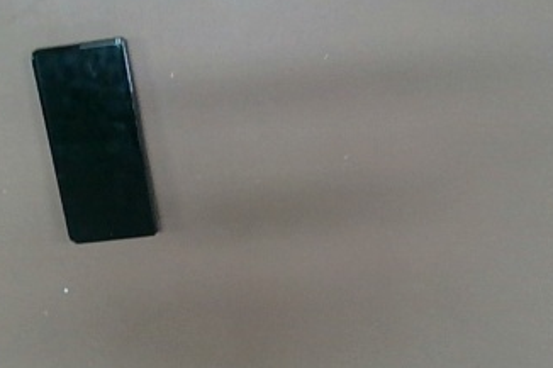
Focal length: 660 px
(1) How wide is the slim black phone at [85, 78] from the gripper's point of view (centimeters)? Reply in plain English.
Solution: Just about 7.2cm.
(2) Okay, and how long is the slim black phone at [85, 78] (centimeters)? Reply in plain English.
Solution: Best guess, 15.5cm.
